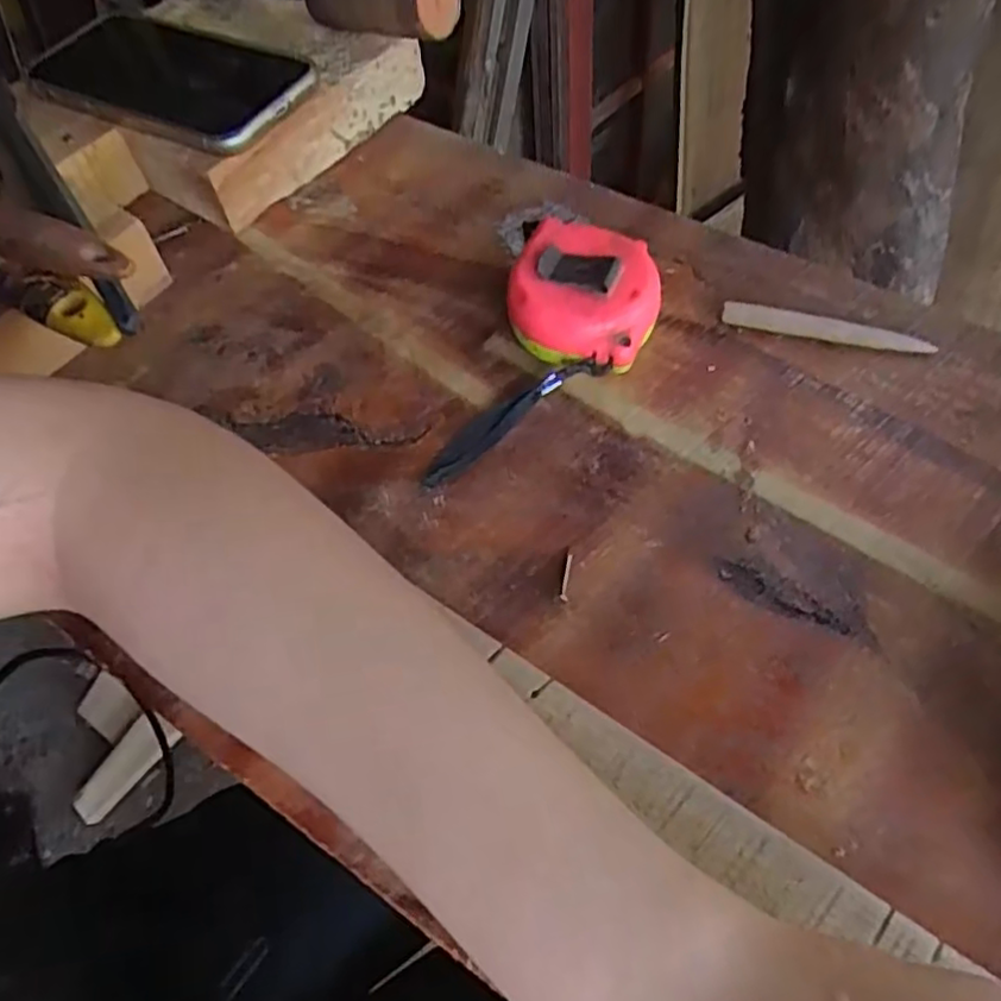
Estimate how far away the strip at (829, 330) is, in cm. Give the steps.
Edges: (722, 311), (937, 349)
True span ≈ 9.8 cm
Span in pixels = √((937 - 722)² + (349 - 311)²) = 218 px
Focal length ≈ 740 px
Depth = focal length · true span / span in pixels = 740 · 9.8 / 218 = 33.3 cm
